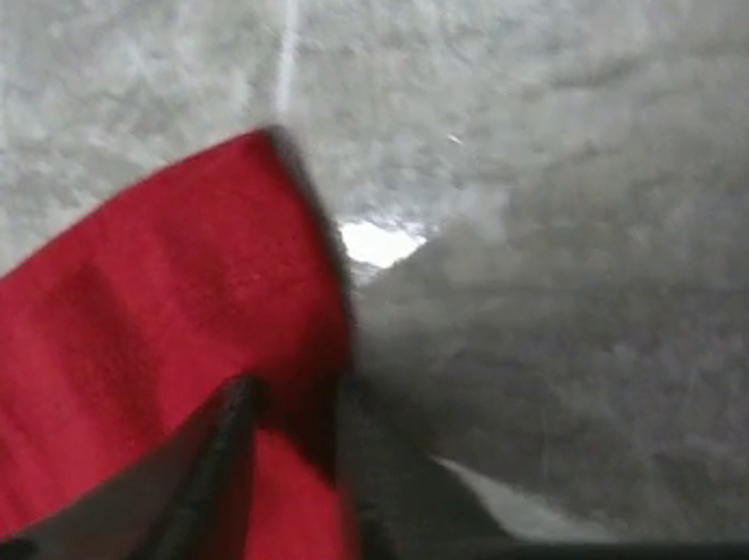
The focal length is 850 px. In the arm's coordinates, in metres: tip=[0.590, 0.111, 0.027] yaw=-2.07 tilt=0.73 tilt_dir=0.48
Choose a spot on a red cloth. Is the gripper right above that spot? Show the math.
Red cloth: at (200, 280)
Spot straight below the gripper: (305, 384)
Gap right in the picture ~ -0.024 m
Gap up in the picture ~ 0.014 m
Picture right, in the arm's axes = (cos(yaw), sin(yaw)) = (cos(-2.07), sin(-2.07)) = (-0.479, -0.878)
Picture up, in the arm's axes = (-sin(yaw), cos(yaw)) = (0.878, -0.479)
Move = gap right * picture right + gap up * picture up = -0.024 * (-0.479, -0.878) + 0.014 * (0.878, -0.479) = (0.024, 0.014) m
New position = tip + move = (0.590, 0.111) + (0.024, 0.014) = (0.614, 0.125) m
Distance to move = sqrt(0.024**2 + 0.014**2) = 0.028 m
Lined up (within 0.02 m)? 0.028 >= 0.02, so no
